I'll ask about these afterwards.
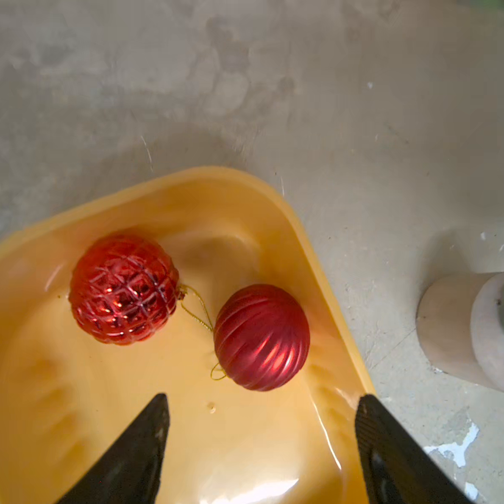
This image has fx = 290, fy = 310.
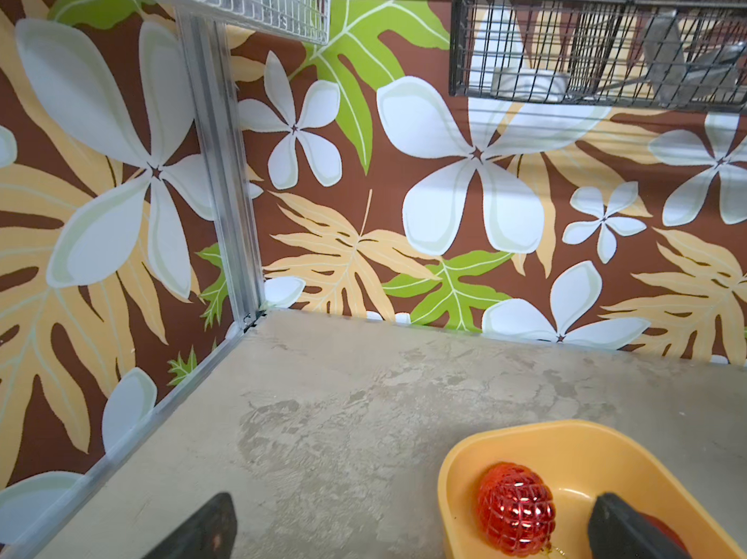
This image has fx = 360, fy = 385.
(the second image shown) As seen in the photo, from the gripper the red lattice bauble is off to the right.
